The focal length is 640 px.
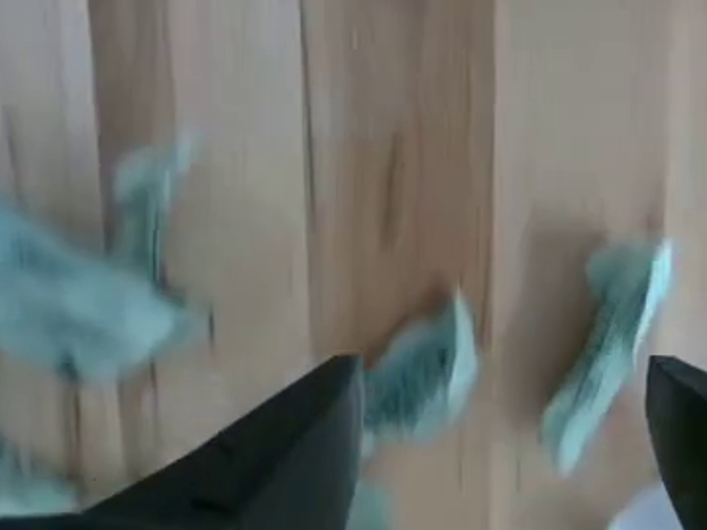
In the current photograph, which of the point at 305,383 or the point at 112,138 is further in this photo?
the point at 112,138

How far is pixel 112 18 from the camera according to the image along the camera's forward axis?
144 mm

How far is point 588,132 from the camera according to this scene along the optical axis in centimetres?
14.7

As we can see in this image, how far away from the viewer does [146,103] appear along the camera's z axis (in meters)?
0.146

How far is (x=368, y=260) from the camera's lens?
0.492 feet

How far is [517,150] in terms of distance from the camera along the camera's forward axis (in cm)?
14.7

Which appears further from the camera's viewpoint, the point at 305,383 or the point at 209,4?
the point at 209,4

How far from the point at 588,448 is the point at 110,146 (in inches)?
5.28

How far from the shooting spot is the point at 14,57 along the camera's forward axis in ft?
0.474

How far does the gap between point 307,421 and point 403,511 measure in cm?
8.9

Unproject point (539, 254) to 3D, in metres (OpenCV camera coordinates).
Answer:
(0.045, -0.003, 0.150)

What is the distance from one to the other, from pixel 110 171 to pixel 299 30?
52mm

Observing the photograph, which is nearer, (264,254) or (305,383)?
(305,383)

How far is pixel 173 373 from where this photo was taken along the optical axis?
0.502 ft

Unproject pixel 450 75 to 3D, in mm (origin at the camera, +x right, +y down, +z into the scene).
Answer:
(23, -44, 145)

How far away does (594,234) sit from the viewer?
0.150 m

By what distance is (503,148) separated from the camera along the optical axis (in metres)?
0.147

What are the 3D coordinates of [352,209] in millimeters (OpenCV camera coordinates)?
(0, -13, 149)

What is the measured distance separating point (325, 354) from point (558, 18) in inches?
3.77

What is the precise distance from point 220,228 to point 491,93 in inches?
2.73

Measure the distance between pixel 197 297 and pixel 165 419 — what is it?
0.097 ft
